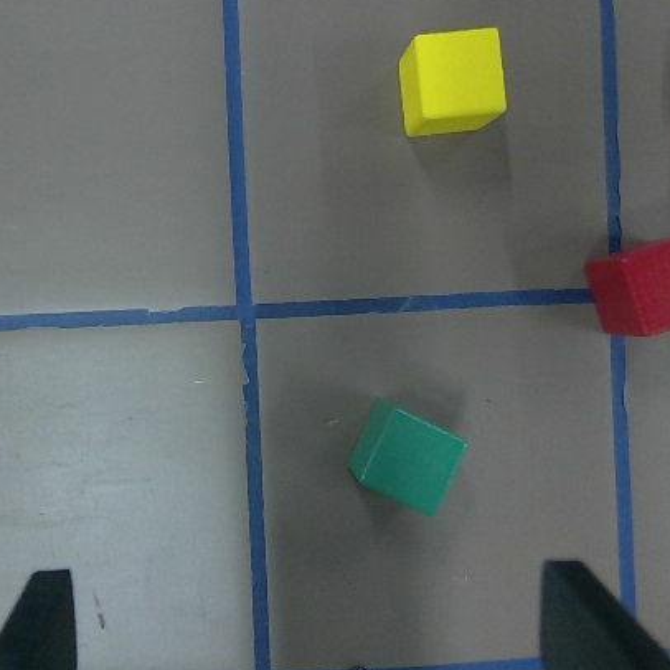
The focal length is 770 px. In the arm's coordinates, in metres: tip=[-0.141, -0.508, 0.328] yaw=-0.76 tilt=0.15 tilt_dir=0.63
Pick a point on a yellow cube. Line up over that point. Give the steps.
Yellow cube: pixel (452, 78)
Spot straight below the gripper: (252, 417)
Error right in the picture ≈ 0.118 m
Error up in the picture ≈ 0.199 m
Picture right, in the arm's axes = (cos(yaw), sin(yaw)) = (cos(-0.76), sin(-0.76)) = (0.725, -0.689)
Picture up, in the arm's axes = (-sin(yaw), cos(yaw)) = (0.689, 0.725)
Move = error right × picture right + error up × picture up = 0.118 × (0.725, -0.689) + 0.199 × (0.689, 0.725) = (0.223, 0.063) m
Target = tip + move = (-0.141, -0.508) + (0.223, 0.063) = (0.082, -0.445) m
Length of the move = √(0.223² + 0.063²) = 0.232 m
Lined up already (within 0.02 m)? 0.232 ≥ 0.02, so no
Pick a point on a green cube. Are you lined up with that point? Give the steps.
Green cube: pixel (408, 461)
Spot straight below the gripper: (252, 417)
Error right in the picture ≈ 0.089 m
Error up in the picture ≈ -0.022 m
Picture right, in the arm's axes = (cos(yaw), sin(yaw)) = (cos(-0.76), sin(-0.76)) = (0.725, -0.689)
Picture up, in the arm's axes = (-sin(yaw), cos(yaw)) = (0.689, 0.725)
Move = error right × picture right + error up × picture up = 0.089 × (0.725, -0.689) + (-0.022) × (0.689, 0.725) = (0.049, -0.077) m
Target = tip + move = (-0.141, -0.508) + (0.049, -0.077) = (-0.092, -0.585) m
Length of the move = √(0.049² + (-0.077)²) = 0.091 m
Lined up (within 0.02 m)? 0.091 ≥ 0.02, so no
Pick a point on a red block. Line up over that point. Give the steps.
Red block: pixel (654, 289)
Spot straight below the gripper: (252, 417)
Error right in the picture ≈ 0.235 m
Error up in the picture ≈ 0.075 m
Picture right, in the arm's axes = (cos(yaw), sin(yaw)) = (cos(-0.76), sin(-0.76)) = (0.725, -0.689)
Picture up, in the arm's axes = (-sin(yaw), cos(yaw)) = (0.689, 0.725)
Move = error right × picture right + error up × picture up = 0.235 × (0.725, -0.689) + 0.075 × (0.689, 0.725) = (0.222, -0.108) m
Target = tip + move = (-0.141, -0.508) + (0.222, -0.108) = (0.081, -0.616) m
Length of the move = √(0.222² + (-0.108)²) = 0.247 m
Lined up already (within 0.02 m)? 0.247 ≥ 0.02, so no
